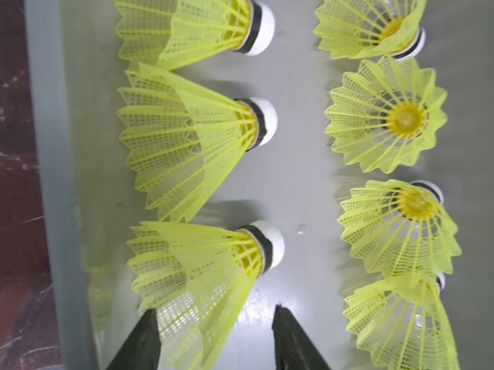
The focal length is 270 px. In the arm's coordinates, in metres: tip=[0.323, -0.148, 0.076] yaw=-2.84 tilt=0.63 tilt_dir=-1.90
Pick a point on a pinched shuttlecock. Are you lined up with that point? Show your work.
Pinched shuttlecock: at (191, 125)
Going straight down, the gripper lands at: (212, 315)
Gap right in the image ≈ -0.008 m
Gap up in the image ≈ 0.064 m
Image right, in the arm's axes = (cos(yaw), sin(yaw)) = (cos(-2.84), sin(-2.84)) = (-0.955, -0.297)
Image up, in the arm's axes = (-sin(yaw), cos(yaw)) = (0.297, -0.955)
Move = gap right · image right + gap up · image up = -0.008 · (-0.955, -0.297) + 0.064 · (0.297, -0.955) = (0.027, -0.059) m
Goal = tip + move = (0.323, -0.148) + (0.027, -0.059) = (0.350, -0.207) m
Distance to move = √(0.027² + (-0.059)²) = 0.065 m
Lined up (within 0.02 m)? 0.065 ≥ 0.02, so no
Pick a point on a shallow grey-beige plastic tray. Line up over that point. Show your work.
Shallow grey-beige plastic tray: at (287, 183)
Going straight down, the gripper lands at: (212, 315)
Gap right in the image ≈ 0.073 m
Gap up in the image ≈ 0.043 m
Image right, in the arm's axes = (cos(yaw), sin(yaw)) = (cos(-2.84), sin(-2.84)) = (-0.955, -0.297)
Image up, in the arm's axes = (-sin(yaw), cos(yaw)) = (0.297, -0.955)
Move = gap right · image right + gap up · image up = 0.073 · (-0.955, -0.297) + 0.043 · (0.297, -0.955) = (-0.057, -0.063) m
Goal = tip + move = (0.323, -0.148) + (-0.057, -0.063) = (0.266, -0.211) m
Distance to move = √((-0.057)² + (-0.063)²) = 0.085 m
Lined up before moving (within 0.02 m)? 0.085 ≥ 0.02, so no
